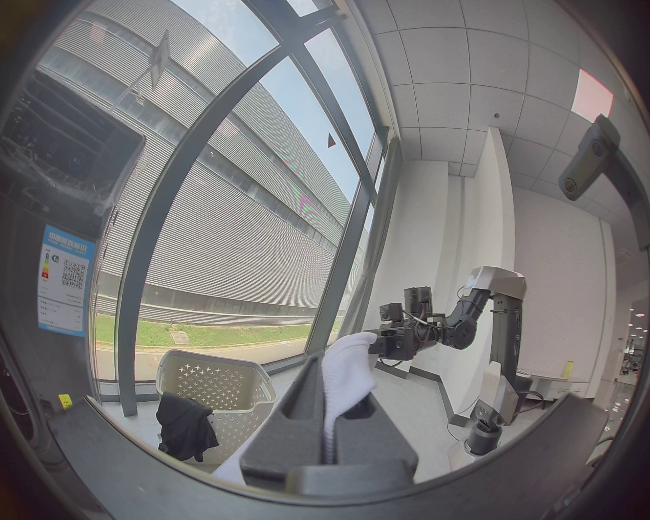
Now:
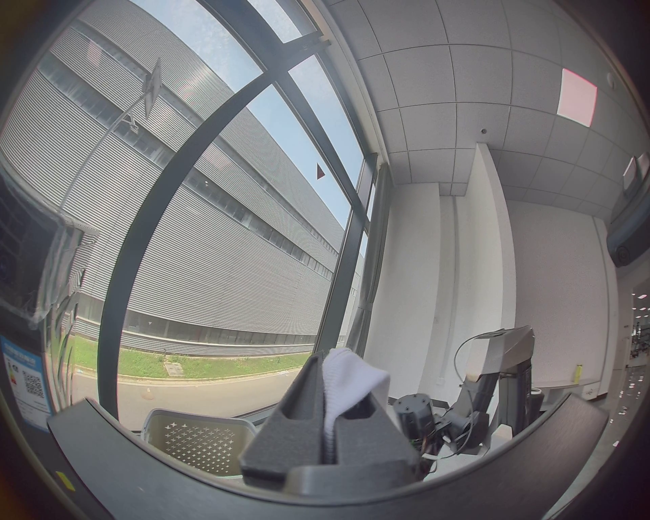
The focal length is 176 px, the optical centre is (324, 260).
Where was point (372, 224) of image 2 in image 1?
[379, 198]
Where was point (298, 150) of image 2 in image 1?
[311, 119]
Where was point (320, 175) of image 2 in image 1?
[331, 144]
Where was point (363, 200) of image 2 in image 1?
[372, 173]
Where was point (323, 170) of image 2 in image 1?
[334, 139]
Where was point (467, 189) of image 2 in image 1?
[476, 171]
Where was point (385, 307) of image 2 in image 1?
[387, 278]
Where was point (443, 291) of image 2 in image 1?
[444, 268]
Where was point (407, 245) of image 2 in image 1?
[412, 220]
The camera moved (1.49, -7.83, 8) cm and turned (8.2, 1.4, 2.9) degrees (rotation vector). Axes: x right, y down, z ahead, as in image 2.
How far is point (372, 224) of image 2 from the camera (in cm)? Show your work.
In image 1: (379, 198)
Lens distortion: small
Without the rotation = (379, 198) rotated by (-8.2, -1.4, -2.9) degrees = (370, 223)
Shift in x = 370 − 372 = -2 px, too small to triangulate
Estimated depth ≈ 204.4 cm
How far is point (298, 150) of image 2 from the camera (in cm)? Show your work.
In image 1: (311, 119)
Lens distortion: too large to triangulate
Estimated depth ≈ 108.5 cm
